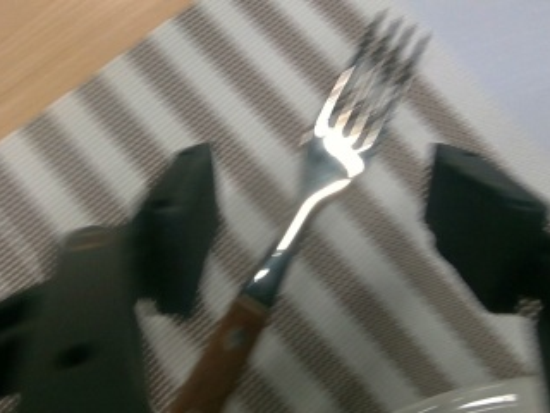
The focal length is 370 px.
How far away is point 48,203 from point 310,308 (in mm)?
98

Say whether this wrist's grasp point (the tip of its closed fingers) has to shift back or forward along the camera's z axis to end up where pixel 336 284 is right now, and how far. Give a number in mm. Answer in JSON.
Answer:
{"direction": "forward", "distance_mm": 22}

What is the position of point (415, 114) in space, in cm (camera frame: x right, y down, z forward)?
(5.4, -3.5, 13.9)

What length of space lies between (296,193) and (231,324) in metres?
0.050

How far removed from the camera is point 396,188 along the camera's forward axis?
0.134 m

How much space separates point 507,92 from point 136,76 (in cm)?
14.4

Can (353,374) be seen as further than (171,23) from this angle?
No

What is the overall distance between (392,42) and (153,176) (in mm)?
105

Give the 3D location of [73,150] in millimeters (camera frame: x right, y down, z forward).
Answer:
(-72, -20, 138)

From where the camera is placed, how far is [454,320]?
12.6cm

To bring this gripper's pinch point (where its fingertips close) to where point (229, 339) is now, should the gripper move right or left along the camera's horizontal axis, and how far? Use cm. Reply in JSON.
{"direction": "left", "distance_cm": 2.6}

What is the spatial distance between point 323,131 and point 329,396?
0.093m

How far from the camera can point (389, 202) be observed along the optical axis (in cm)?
13.4

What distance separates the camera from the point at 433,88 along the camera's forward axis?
0.463 ft

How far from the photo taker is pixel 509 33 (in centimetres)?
14.5

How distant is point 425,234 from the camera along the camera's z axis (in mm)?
131

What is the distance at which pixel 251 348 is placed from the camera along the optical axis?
0.382 feet

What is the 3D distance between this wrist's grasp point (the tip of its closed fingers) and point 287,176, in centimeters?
3.0

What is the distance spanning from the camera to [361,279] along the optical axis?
0.423 ft

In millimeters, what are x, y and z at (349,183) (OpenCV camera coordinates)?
(27, -8, 135)

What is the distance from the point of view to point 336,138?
0.453 ft

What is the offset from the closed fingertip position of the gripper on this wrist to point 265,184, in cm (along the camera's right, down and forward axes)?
(-1.5, -0.3, 2.8)

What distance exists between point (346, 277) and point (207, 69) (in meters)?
0.093

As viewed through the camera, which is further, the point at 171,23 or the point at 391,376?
the point at 171,23
